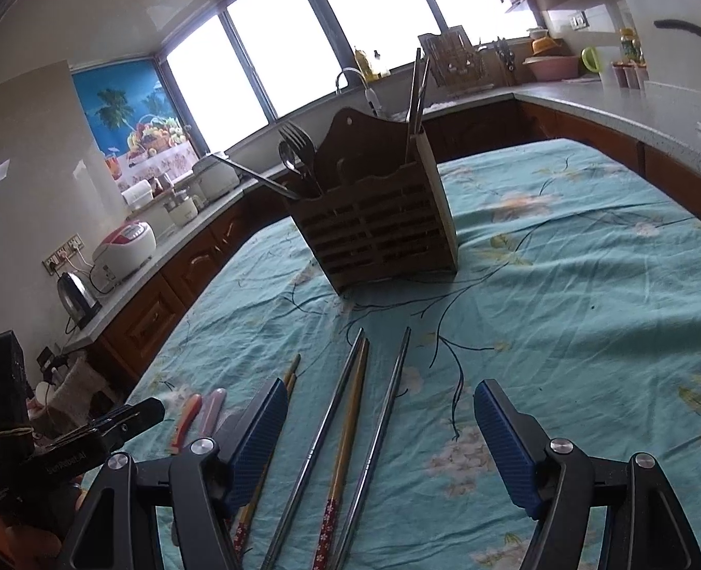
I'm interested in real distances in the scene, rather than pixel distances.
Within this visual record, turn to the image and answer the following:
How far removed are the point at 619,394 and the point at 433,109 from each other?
50.66 inches

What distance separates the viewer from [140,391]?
0.386m

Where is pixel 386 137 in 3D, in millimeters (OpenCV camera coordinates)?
(32, -142, 282)

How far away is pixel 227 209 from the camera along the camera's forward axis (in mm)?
1412

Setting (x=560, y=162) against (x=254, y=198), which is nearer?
(x=560, y=162)

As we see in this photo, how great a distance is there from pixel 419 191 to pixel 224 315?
32.2 cm

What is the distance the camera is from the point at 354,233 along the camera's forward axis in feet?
0.968

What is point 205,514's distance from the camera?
0.164ft

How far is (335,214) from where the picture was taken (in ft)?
0.946

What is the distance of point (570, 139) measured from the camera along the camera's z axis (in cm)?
62.4

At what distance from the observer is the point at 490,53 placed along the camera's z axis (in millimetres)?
1173

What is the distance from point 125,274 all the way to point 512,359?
1.385 m

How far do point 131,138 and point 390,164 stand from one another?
2051 mm

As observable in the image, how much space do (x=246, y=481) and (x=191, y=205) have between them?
177.7cm

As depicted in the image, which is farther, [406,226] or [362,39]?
[362,39]

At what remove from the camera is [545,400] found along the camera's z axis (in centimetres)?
14.5

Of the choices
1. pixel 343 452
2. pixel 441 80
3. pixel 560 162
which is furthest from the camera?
pixel 441 80

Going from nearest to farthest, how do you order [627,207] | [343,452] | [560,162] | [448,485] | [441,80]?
[448,485] < [343,452] < [627,207] < [560,162] < [441,80]

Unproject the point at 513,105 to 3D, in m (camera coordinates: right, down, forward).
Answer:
(0.622, -0.717, 0.991)

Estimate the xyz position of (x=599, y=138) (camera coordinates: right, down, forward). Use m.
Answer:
(0.504, -0.314, 0.458)

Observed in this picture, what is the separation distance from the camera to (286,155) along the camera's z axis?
1.053 feet

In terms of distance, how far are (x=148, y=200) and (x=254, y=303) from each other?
1.576 meters
